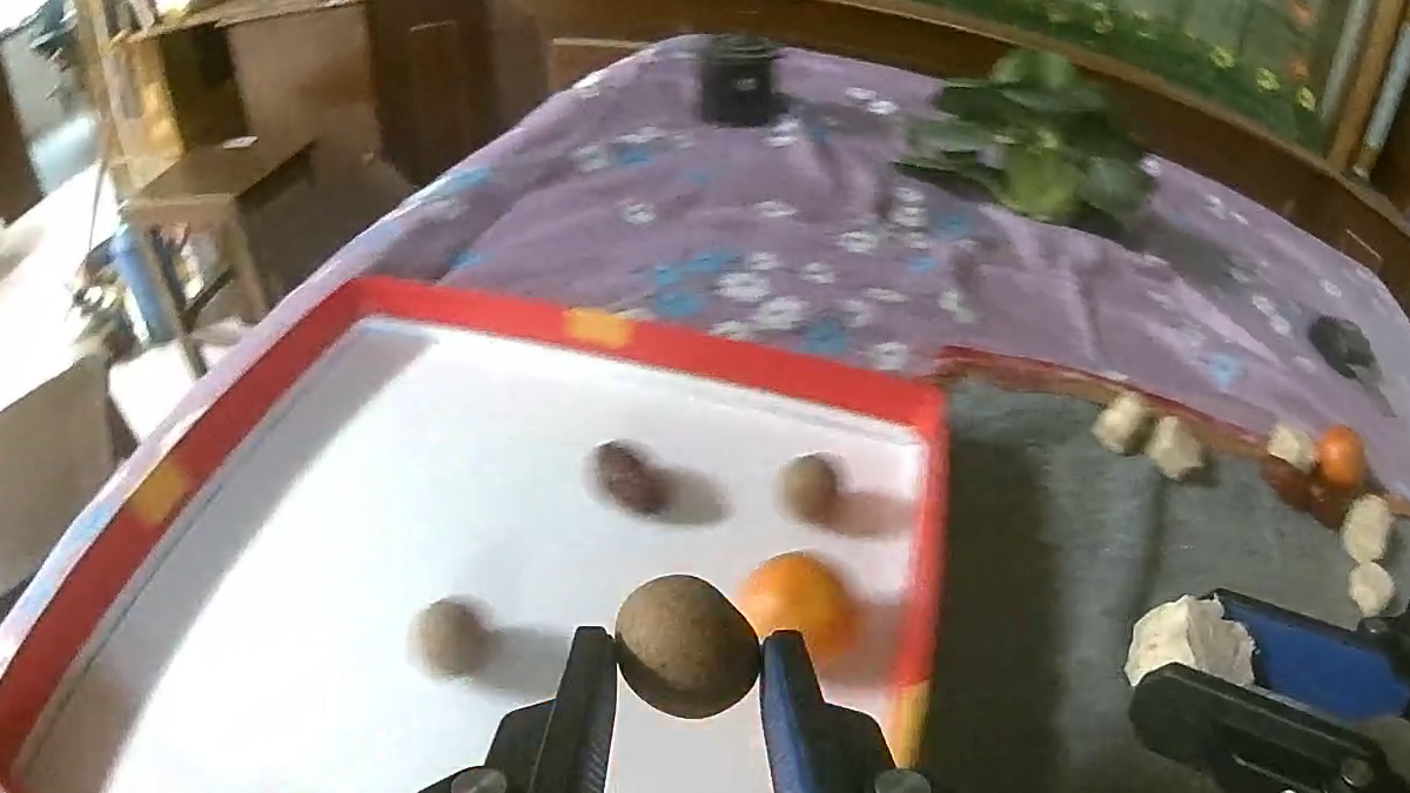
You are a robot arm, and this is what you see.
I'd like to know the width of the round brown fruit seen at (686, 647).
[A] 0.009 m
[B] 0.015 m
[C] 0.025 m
C
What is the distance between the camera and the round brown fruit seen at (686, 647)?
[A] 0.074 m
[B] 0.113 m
B
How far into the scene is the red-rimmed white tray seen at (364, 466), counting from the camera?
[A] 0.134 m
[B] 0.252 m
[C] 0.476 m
B
